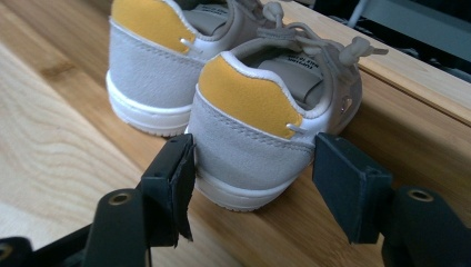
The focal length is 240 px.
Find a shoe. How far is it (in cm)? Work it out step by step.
Pixel: (279, 94)
Edge pixels: (221, 53), (314, 141)
Size in pixels = √((314 - 221)² + (141 - 53)²) = 128 px
Actual size ≈ 4.6 cm
Depth = focal length · actual size / size in pixels = 240 · 4.6 / 128 = 8.6 cm
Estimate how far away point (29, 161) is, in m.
0.13
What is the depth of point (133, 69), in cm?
12.0
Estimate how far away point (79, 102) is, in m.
0.16
